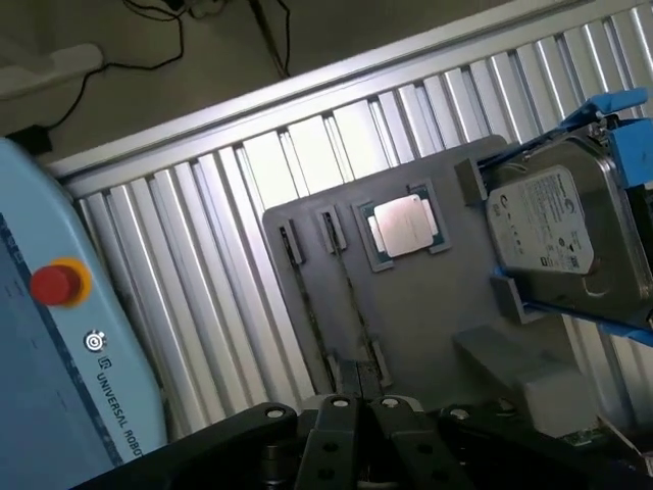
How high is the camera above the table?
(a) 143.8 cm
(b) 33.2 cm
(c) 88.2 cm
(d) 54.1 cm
b
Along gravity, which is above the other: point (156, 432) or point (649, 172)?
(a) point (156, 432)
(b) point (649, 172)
b
